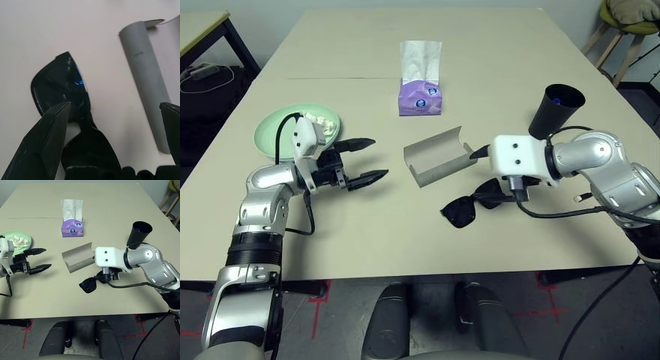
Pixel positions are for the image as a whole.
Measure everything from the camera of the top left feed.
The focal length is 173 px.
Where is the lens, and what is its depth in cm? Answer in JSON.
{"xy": [63, 83], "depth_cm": 16.7}
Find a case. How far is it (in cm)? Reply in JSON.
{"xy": [178, 72], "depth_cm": 22.8}
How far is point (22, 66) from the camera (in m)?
0.169
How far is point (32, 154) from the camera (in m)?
0.075
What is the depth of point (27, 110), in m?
0.167
